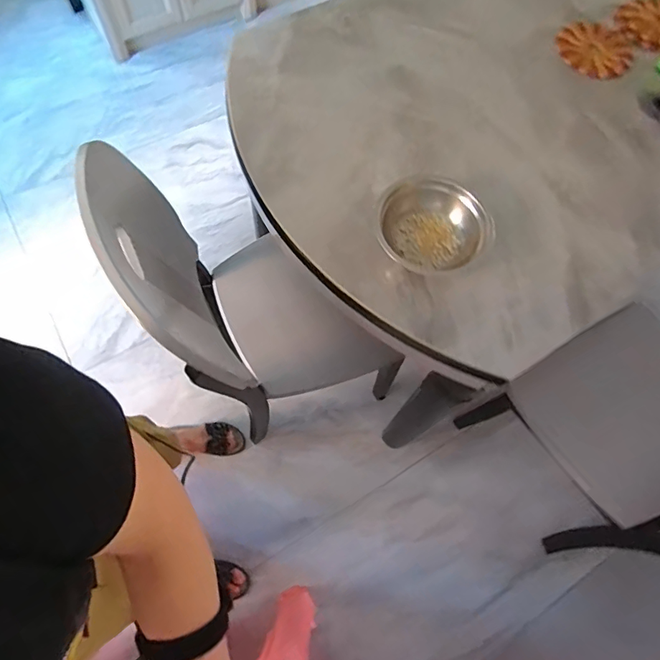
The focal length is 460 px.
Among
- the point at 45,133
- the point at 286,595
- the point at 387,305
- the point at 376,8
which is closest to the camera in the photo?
the point at 387,305

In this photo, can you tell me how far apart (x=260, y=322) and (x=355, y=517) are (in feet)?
2.058

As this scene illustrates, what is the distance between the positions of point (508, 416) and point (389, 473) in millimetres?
382

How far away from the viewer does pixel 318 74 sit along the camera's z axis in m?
0.875

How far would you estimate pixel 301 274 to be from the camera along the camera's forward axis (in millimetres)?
1054

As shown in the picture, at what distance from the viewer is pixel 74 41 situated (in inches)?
72.76

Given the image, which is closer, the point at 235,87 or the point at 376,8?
the point at 235,87

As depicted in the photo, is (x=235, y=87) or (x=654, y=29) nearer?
(x=235, y=87)

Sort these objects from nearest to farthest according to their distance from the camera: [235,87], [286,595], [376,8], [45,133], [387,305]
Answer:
1. [387,305]
2. [235,87]
3. [376,8]
4. [286,595]
5. [45,133]

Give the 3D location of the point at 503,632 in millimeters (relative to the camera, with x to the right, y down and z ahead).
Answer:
(438, 764, 1159)

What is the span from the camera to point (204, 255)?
5.107 ft

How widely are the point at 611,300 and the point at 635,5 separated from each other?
0.743 m

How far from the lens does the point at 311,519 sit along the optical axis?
127.8cm

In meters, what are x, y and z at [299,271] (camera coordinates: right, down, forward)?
(-0.070, -0.135, 1.057)

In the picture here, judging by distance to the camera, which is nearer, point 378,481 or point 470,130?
point 470,130

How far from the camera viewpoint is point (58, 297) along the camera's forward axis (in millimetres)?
1448

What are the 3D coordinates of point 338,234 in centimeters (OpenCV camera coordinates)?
(1.5, -15.6, 74.9)

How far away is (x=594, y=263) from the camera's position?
2.518ft

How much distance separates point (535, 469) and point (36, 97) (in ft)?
7.018

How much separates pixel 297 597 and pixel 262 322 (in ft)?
2.345

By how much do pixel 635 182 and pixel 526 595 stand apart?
102.7 cm

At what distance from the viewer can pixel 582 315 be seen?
0.716 m

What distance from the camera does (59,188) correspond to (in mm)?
1587
